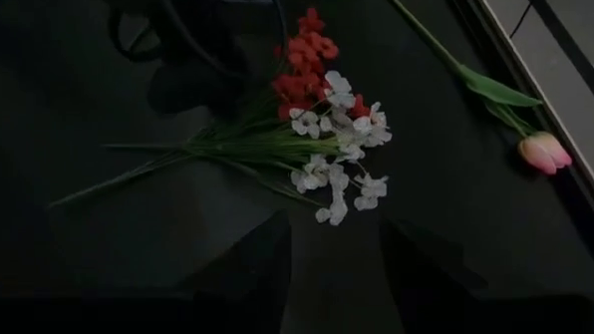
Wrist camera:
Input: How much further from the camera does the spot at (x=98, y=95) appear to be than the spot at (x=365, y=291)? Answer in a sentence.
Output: Taking the spot at (x=365, y=291) as the reference, the spot at (x=98, y=95) is farther away by 8.7 cm.
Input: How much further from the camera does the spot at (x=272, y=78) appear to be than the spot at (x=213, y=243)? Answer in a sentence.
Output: Taking the spot at (x=213, y=243) as the reference, the spot at (x=272, y=78) is farther away by 5.9 cm.
